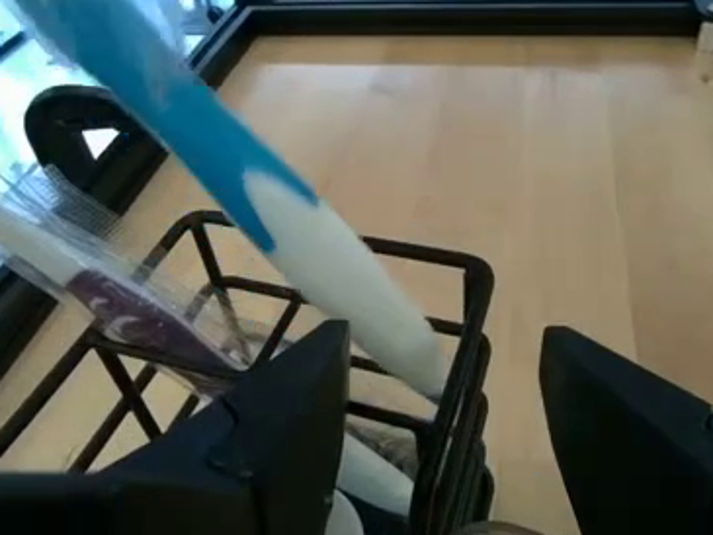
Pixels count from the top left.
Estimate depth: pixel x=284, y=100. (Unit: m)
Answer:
approx. 0.317 m
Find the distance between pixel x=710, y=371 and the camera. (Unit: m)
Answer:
approx. 0.191 m
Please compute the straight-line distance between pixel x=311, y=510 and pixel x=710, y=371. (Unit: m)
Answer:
approx. 0.159 m
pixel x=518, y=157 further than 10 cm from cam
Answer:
yes
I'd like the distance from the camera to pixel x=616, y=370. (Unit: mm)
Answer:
approx. 85 mm
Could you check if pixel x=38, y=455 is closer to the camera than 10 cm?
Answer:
no
